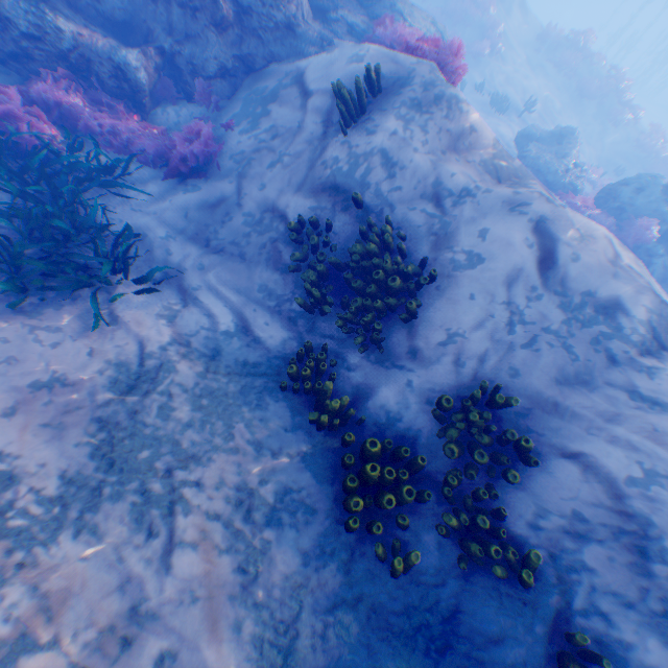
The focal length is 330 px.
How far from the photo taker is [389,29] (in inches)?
324

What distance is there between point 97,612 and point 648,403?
21.2 ft

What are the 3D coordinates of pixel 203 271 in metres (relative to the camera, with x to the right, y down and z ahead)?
(-2.50, -1.18, 6.37)

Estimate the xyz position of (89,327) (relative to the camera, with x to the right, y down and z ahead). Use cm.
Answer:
(-371, -10, 506)

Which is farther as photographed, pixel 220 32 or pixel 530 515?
pixel 220 32

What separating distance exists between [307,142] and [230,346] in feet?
13.9

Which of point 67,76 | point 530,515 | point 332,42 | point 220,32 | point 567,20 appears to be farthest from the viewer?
point 567,20

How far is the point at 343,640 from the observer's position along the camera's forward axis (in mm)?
3443

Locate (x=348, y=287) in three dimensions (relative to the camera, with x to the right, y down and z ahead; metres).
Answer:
(0.25, -0.84, 6.04)

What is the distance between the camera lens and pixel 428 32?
9336 mm

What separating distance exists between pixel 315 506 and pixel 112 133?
8531mm

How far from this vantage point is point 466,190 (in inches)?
228

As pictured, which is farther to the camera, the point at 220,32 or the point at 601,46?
the point at 601,46

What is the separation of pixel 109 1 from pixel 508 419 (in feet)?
37.5

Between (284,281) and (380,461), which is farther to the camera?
(284,281)

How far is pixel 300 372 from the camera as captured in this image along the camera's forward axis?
5.41 meters

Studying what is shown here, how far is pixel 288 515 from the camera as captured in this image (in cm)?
405

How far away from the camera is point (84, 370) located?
465 cm

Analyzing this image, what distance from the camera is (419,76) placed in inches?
238

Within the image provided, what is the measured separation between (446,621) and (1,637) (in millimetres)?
4125

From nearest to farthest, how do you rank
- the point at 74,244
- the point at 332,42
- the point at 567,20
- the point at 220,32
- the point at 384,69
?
the point at 74,244 < the point at 384,69 < the point at 220,32 < the point at 332,42 < the point at 567,20

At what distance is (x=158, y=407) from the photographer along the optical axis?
4.57 m

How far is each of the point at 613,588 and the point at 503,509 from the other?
1.12 metres
